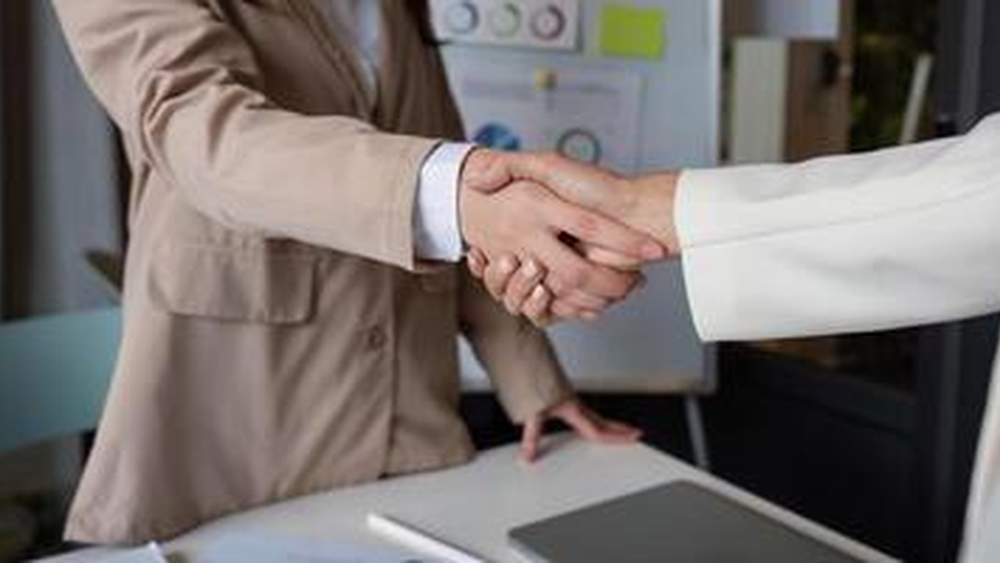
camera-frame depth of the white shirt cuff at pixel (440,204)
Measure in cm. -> 160.7 cm
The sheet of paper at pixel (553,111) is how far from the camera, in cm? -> 289.9 cm
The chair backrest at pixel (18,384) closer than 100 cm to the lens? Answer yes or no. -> no
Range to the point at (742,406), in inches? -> 136.7 in
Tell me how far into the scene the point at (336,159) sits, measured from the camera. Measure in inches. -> 63.0 in
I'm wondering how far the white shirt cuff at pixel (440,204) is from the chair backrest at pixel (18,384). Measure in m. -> 0.815 m
